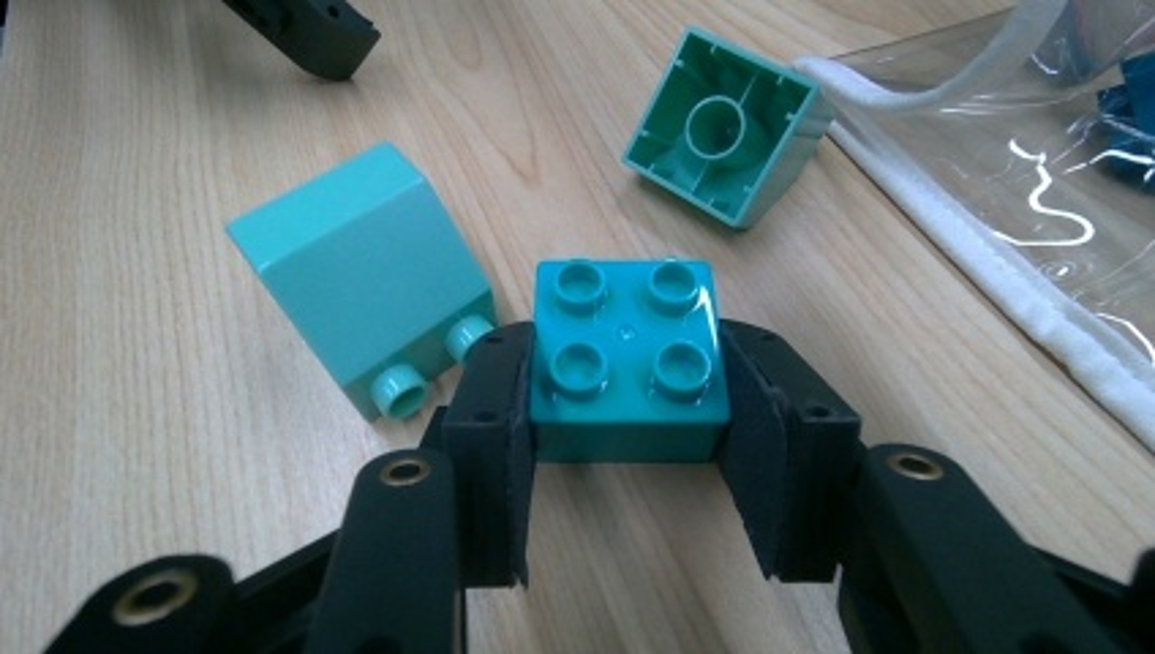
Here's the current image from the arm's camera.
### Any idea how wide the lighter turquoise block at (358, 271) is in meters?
0.031 m.

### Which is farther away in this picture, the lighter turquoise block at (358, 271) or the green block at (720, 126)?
The green block.

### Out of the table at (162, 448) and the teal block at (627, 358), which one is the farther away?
The table.

